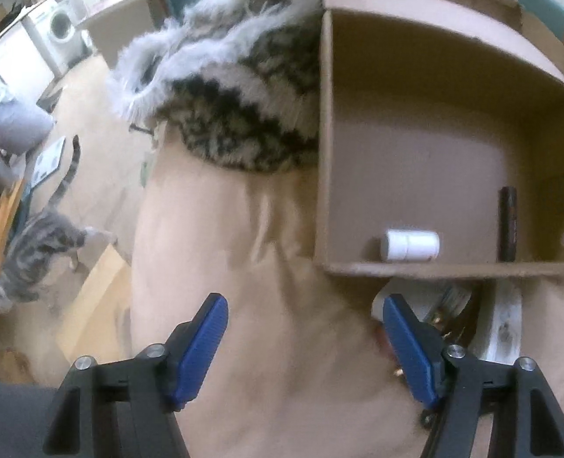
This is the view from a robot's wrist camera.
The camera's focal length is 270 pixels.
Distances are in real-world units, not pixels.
How far apart, point to point, are the spot at [488, 193] and the spot at [248, 93]? Answer in a sentence.
I'd say 0.260m.
In this image, is the spot at [450, 312] over 0.1m away from the camera?
yes
Which of the spot at [283, 57] and the spot at [303, 158] is the camera farther from? Tell me briefly.
The spot at [303, 158], I'd say.
Find the depth of the spot at [248, 93]. Answer in a sentence.
It's roughly 0.221m from the lens.
Give me the depth of the spot at [336, 77]. Tell me briefly.
0.227m, roughly.
Checking: how far is the spot at [450, 312] from the spot at [303, 158]? Tell me briefly.
0.195m
Guess how far the spot at [259, 88] is from the lens. Answer in a sentence.
I'd say 0.221m.
Please tell me the depth of the spot at [488, 193] as seen from the camera. Answer in a sentence.
It's 0.219m away.
